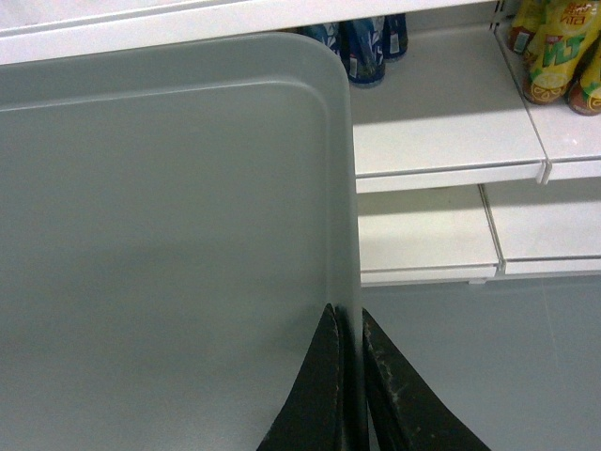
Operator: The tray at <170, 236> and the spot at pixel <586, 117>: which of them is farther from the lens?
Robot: the spot at pixel <586, 117>
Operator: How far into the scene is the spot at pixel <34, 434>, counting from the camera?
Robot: 4.2 in
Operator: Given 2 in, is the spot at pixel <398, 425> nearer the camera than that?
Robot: no
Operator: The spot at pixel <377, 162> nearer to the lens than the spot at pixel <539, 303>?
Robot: yes
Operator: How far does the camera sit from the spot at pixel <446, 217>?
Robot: 33.2 in
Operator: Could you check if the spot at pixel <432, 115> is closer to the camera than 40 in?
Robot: yes
